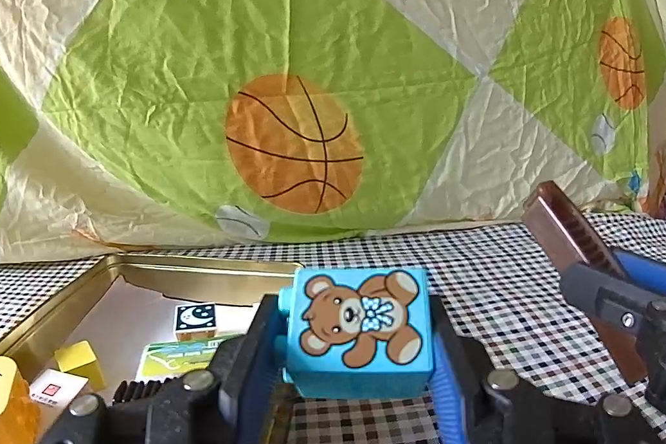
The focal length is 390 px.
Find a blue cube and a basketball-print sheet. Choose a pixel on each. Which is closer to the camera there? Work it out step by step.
Blue cube: at (359, 333), depth ≈ 9.8 cm
Basketball-print sheet: at (144, 5), depth ≈ 34.0 cm
Depths: 9.8 < 34.0
Answer: blue cube
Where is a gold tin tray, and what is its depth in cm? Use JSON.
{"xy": [188, 281], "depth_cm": 32.8}
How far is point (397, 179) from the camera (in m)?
0.47
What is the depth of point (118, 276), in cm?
32.5
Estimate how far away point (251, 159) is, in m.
0.42
